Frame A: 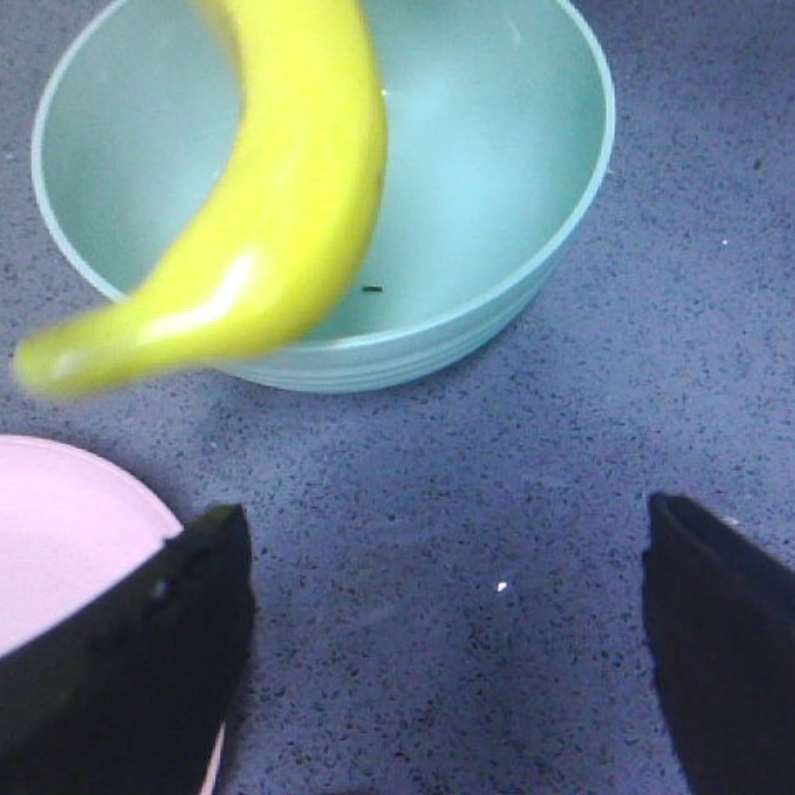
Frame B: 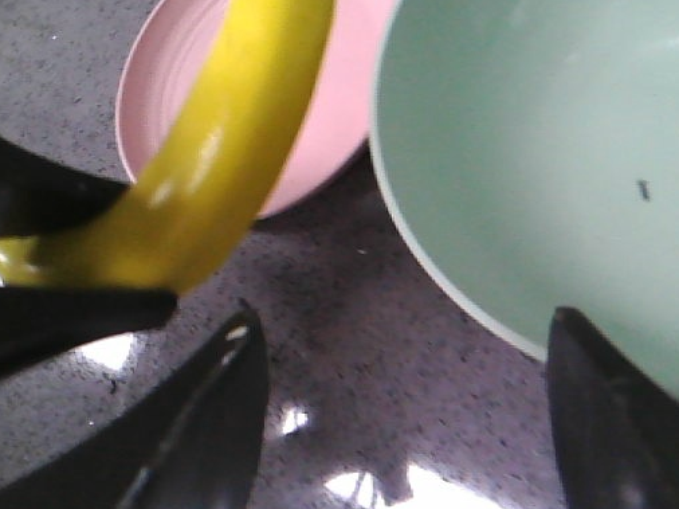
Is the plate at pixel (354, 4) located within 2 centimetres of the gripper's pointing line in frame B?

nope

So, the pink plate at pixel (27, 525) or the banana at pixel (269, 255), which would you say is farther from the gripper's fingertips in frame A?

pink plate

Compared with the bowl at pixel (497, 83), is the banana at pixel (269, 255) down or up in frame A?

down

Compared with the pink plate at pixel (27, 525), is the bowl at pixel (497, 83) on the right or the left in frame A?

right

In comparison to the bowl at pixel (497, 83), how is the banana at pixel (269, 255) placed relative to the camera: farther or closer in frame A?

closer

